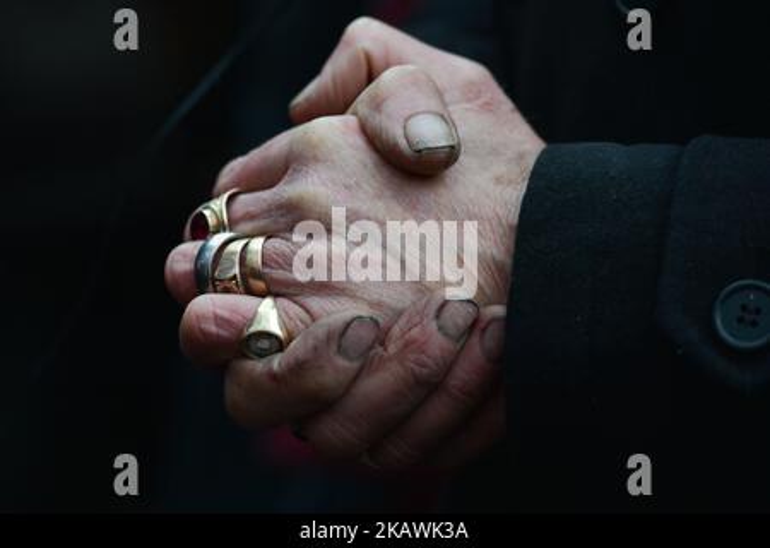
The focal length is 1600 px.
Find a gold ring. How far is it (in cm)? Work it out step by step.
Pixel: (264, 333)
Edge pixels: (257, 358), (272, 298)
Size in the image = √((272 - 257)² + (358 - 298)²) = 62 px
Real size ≈ 1.9 cm
Depth = focal length · real size / size in the image = 1600 · 1.9 / 62 = 49.0 cm
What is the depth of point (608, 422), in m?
0.465
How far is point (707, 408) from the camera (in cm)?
45.2
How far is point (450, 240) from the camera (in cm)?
49.5
